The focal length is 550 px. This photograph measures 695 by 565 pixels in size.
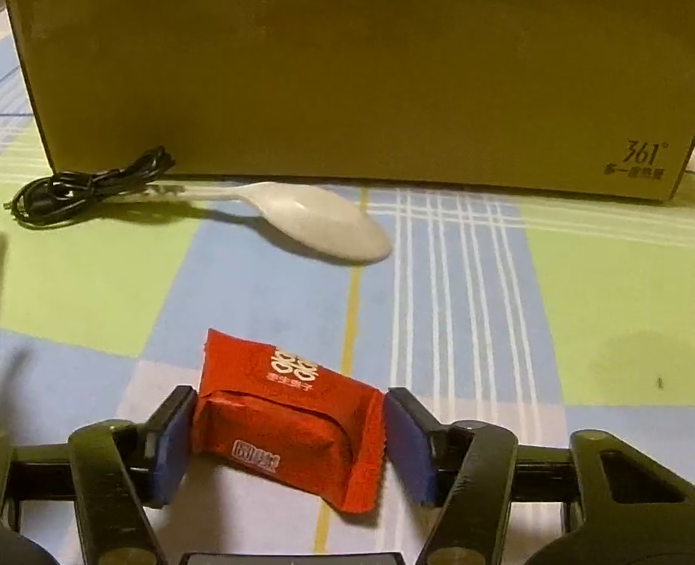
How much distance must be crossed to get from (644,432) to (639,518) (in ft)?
0.465

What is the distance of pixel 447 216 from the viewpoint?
0.269 metres

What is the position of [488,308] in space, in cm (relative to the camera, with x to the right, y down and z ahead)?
(5.8, 1.1, 22.6)

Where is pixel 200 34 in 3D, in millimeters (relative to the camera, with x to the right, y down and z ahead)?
(-63, -109, 225)

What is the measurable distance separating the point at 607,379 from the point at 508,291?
0.058 metres

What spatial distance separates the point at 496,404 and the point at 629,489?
0.382 feet

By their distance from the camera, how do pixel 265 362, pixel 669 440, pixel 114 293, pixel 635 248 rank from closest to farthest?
pixel 265 362
pixel 669 440
pixel 114 293
pixel 635 248

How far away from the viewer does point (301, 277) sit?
23.3cm

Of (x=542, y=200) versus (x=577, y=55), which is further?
(x=542, y=200)

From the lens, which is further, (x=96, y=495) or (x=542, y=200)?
(x=542, y=200)

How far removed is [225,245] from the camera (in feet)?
0.803

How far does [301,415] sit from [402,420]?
27 mm

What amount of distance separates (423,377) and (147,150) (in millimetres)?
165

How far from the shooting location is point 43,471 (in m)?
0.078

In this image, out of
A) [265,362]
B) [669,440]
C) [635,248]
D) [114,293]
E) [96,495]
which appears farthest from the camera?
[635,248]

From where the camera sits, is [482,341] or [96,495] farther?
[482,341]

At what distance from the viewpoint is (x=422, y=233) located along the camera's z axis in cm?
25.9

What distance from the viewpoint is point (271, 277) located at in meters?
0.232

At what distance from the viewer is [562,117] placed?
253 mm

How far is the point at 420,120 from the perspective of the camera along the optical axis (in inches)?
10.16

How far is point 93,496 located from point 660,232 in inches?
11.58

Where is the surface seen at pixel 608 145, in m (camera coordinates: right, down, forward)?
(0.136, -0.069, 0.261)

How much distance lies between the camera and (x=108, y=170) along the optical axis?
0.900 feet
